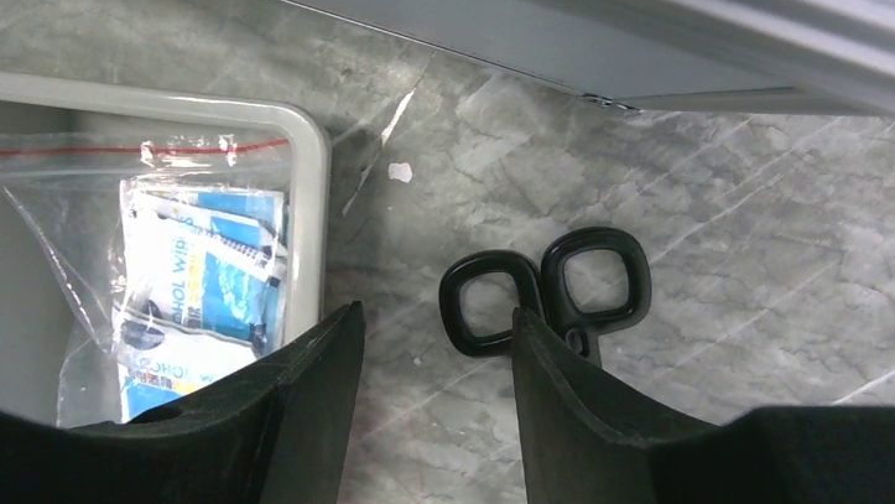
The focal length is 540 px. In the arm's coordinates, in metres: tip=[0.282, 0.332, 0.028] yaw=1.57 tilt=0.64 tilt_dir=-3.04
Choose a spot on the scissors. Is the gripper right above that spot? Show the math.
Scissors: at (545, 297)
Spot straight below the gripper: (441, 300)
Error right in the picture ≈ 0.032 m
Error up in the picture ≈ 0.001 m
Picture right, in the arm's axes = (cos(yaw), sin(yaw)) = (cos(1.57), sin(1.57)) = (0.001, 1.000)
Picture up, in the arm's axes = (-sin(yaw), cos(yaw)) = (-1.000, 0.001)
Move = error right × picture right + error up × picture up = 0.032 × (0.001, 1.000) + 0.001 × (-1.000, 0.001) = (-0.001, 0.032) m
New position = tip + move = (0.282, 0.332) + (-0.001, 0.032) = (0.281, 0.364) m
Distance to move = √((-0.001)² + 0.032²) = 0.032 m
Lined up (within 0.02 m)? 0.032 ≥ 0.02, so no
